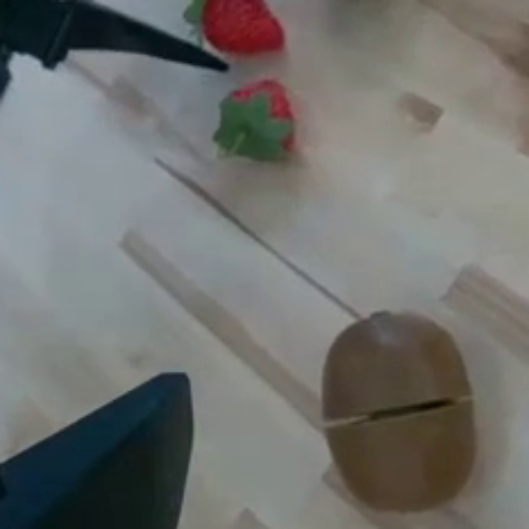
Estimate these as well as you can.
### If the picture were flipped upside down, would the small red strawberry at (255, 132) be below the red toy strawberry at (228, 17)?
no

### Which way, right or left in the camera view, would the red toy strawberry at (228, 17) need to slide to close the horizontal gap with the brown kiwi?
right

### If the box drawn around the red toy strawberry at (228, 17) is expanded until it covers the brown kiwi too, which vertical edge of the box stays where it was, the left or right one?
left

